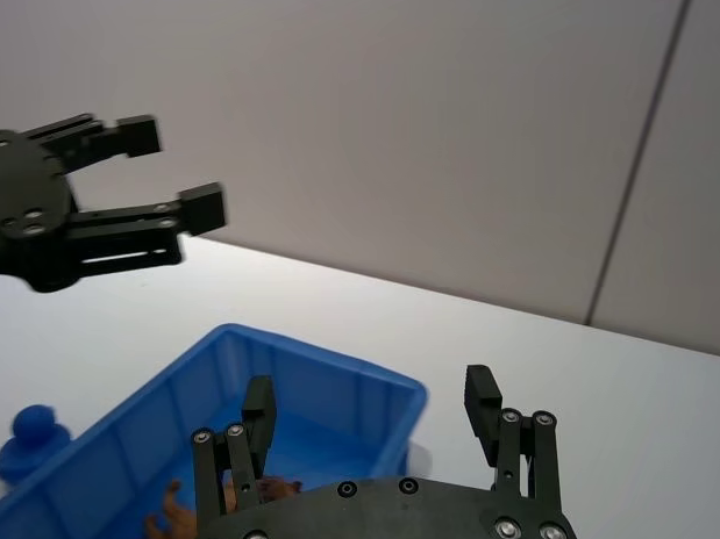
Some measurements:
> closer one? the spot at pixel (670, 250) / the spot at pixel (62, 481)
A. the spot at pixel (670, 250)
B. the spot at pixel (62, 481)
B. the spot at pixel (62, 481)
> What's the range from the camera to the spot at pixel (581, 252)?
A. 48cm
B. 33cm
C. 15cm
D. 23cm
A. 48cm
> In this picture, how far from the camera is the spot at pixel (718, 408)?
A. 364cm
B. 174cm
C. 40cm
D. 84cm
C. 40cm
> From the camera, how far is the spot at pixel (58, 396)?
A. 41cm
B. 72cm
C. 13cm
D. 23cm
A. 41cm
> What's the straight distance from the spot at pixel (34, 96) over to the spot at pixel (670, 250)?
A. 48cm
B. 26cm
C. 14cm
D. 88cm
D. 88cm
> Depth reading at the spot at pixel (34, 96)?
A. 70cm
B. 201cm
C. 41cm
D. 118cm
A. 70cm
> Tell me the distance from the viewpoint to the spot at pixel (309, 501).
A. 5cm
B. 10cm
B. 10cm
